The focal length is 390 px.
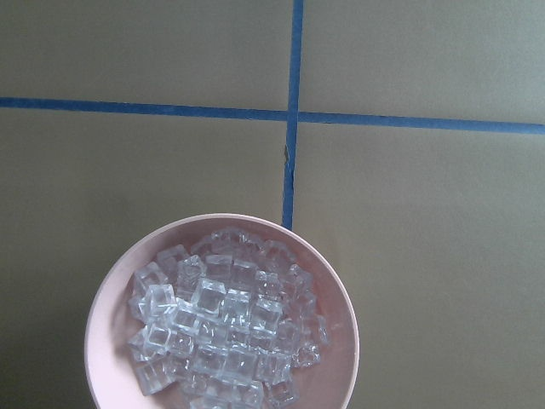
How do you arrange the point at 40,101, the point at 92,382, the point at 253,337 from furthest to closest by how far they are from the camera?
the point at 40,101 > the point at 253,337 > the point at 92,382

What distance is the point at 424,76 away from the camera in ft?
1.298

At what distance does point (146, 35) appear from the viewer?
0.389 m

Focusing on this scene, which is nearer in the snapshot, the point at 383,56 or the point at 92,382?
the point at 92,382

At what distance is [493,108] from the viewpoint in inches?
15.64

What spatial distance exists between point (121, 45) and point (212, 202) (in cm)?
17.9

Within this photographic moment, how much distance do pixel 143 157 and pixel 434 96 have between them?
297 mm

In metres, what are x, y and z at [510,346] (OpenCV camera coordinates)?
(0.239, 0.144, 0.396)

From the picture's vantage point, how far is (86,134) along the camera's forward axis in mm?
387

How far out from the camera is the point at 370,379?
15.41 inches

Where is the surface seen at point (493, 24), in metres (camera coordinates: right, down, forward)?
(0.223, -0.182, 0.398)

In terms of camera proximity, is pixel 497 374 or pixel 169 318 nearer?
pixel 169 318

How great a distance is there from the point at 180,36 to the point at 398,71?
0.722ft

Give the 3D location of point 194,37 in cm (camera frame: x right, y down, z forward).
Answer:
(-7.8, -16.4, 39.0)

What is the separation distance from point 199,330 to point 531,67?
0.410 meters

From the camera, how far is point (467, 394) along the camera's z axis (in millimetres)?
394

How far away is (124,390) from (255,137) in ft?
0.822

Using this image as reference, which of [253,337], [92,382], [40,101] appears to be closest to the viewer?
[92,382]

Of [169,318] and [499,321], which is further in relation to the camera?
[499,321]

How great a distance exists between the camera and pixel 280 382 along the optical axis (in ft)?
1.107

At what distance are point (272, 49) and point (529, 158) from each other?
28.2cm

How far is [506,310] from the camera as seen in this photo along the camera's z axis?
0.396m

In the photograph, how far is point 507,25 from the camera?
15.68 inches
